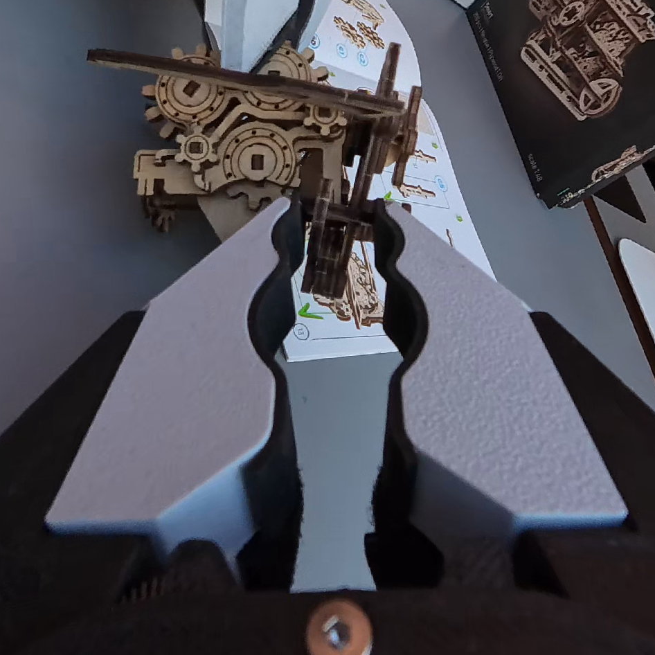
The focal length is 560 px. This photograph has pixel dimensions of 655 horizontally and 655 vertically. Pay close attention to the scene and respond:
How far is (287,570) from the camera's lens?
0.162 meters

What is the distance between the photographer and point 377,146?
5.43 inches

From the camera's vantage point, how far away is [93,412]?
8.0 cm

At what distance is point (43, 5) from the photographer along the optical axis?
0.179 meters

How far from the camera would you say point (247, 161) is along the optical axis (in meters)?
0.136

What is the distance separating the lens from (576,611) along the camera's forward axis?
5.6 centimetres

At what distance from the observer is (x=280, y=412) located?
0.262 ft

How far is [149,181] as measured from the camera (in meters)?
0.139
